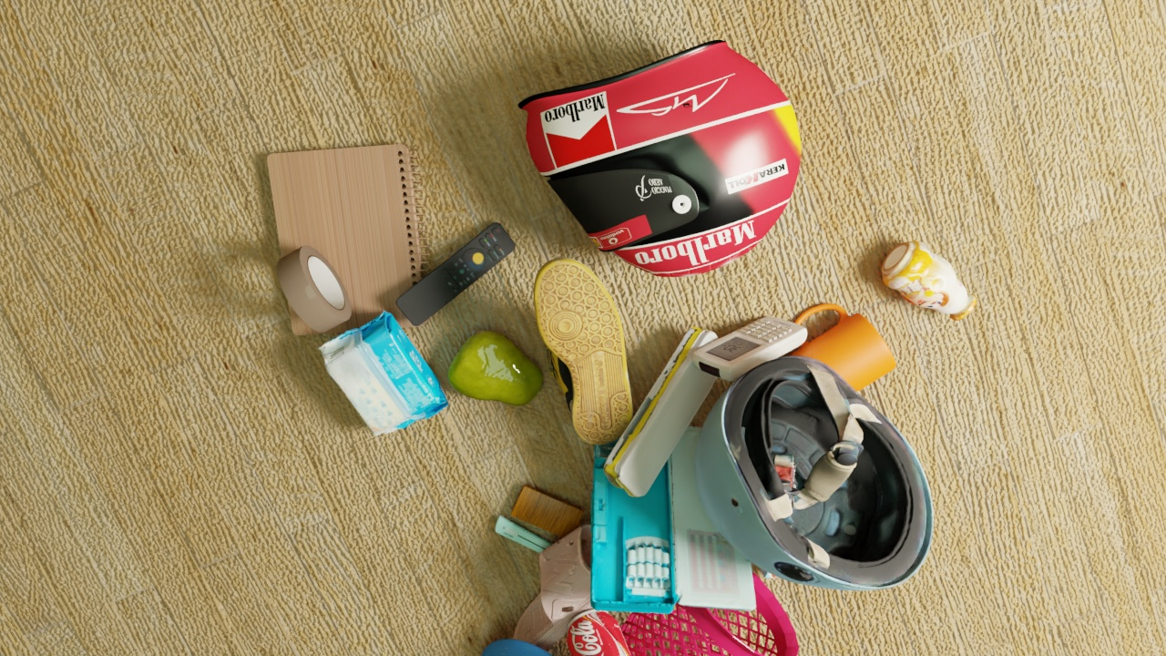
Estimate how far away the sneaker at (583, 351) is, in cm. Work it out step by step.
Edge pixels: (553, 260), (617, 438)
Physical size parallel to the image plane ≈ 21.2 cm
Size in pixels = √((617 − 553)² + (438 − 260)²) = 189 px
Focal length ≈ 840 px
Distance from the camera = focal length × physical size ÷ size in pixels = 840 × 21.2 ÷ 189 = 94.2 cm
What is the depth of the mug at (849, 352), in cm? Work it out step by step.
Edge pixels: (795, 316), (892, 370)
Physical size parallel to the image plane ≈ 13.1 cm
Size in pixels = √((892 − 795)² + (370 − 316)²) = 111 px
Distance from the camera = focal length × physical size ÷ size in pixels = 840 × 13.1 ÷ 111 = 99.1 cm
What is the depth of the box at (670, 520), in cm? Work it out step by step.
Edge pixels: (691, 427), (691, 607)
Physical size parallel to the image plane ≈ 20.5 cm
Size in pixels = 607 − 427 = 180 px
Distance from the camera = focal length × physical size ÷ size in pixels = 840 × 20.5 ÷ 180 = 95.7 cm
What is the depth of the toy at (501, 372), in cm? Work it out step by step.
Edge pixels: (448, 372), (542, 373)
Physical size parallel to the image plane ≈ 11.1 cm
Size in pixels = √((542 − 448)² + (373 − 372)²) = 94 px
Distance from the camera = focal length × physical size ÷ size in pixels = 840 × 11.1 ÷ 94 = 99.2 cm
